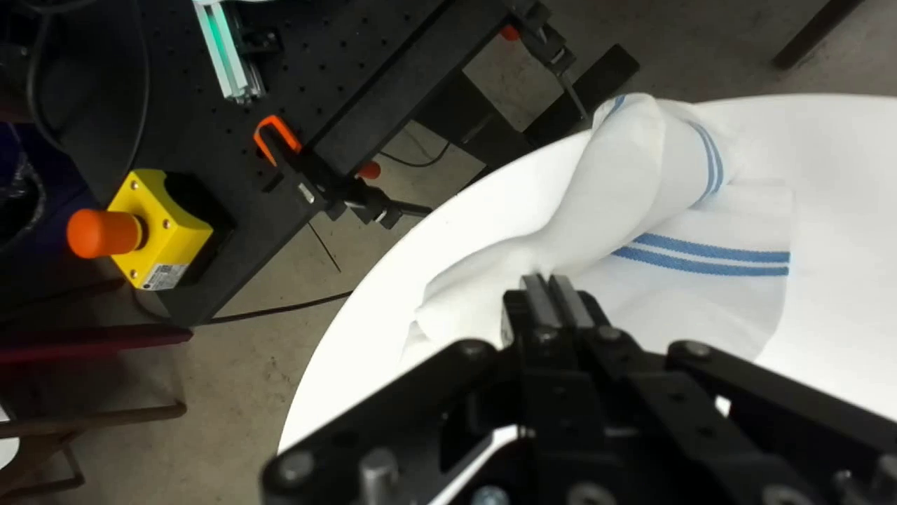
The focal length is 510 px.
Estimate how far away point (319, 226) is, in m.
1.396
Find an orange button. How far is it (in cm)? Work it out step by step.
Position in the image: (104, 232)
Opposite edges: (104, 210), (104, 255)
Size in the image = 255 - 210 = 45 px
Physical size ≈ 3.6 cm
Depth = focal length * physical size / size in the image = 510 * 3.6 / 45 = 40.8 cm
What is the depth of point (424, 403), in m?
0.101
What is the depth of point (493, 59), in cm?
125.9
